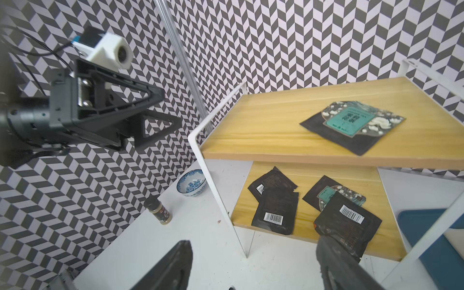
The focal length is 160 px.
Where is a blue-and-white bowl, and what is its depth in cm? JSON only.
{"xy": [192, 182], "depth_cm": 65.5}
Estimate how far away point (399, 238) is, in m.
0.243
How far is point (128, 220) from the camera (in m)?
0.631
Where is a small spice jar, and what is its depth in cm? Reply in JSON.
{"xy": [152, 203], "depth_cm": 51.1}
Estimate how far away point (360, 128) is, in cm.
17.6
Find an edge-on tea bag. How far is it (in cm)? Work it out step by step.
Pixel: (276, 210)
Opposite edges: (271, 230), (282, 188)
Span in pixels = sqrt((282 - 271)^2 + (230 - 188)^2) = 43 px
Physical span ≈ 8.7 cm
Distance = focal length * physical span / span in pixels = 160 * 8.7 / 43 = 32.4 cm
